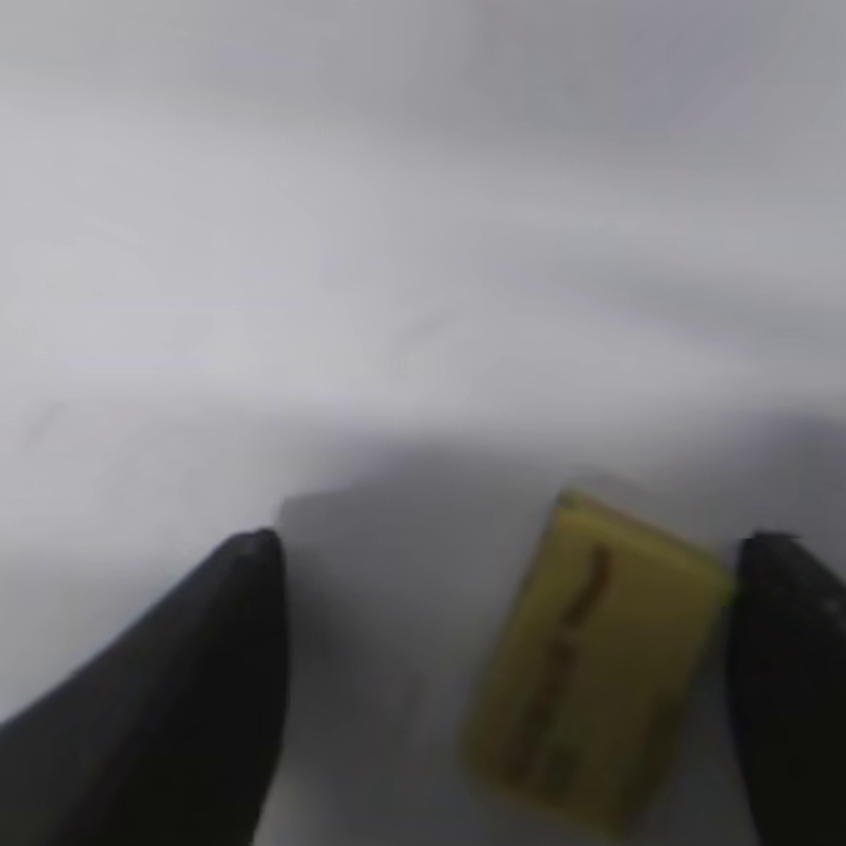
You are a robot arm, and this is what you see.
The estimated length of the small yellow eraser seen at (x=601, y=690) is 3.3 cm.
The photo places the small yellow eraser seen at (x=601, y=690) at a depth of 11.4 cm.
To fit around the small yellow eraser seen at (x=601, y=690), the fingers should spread 2.1 cm.
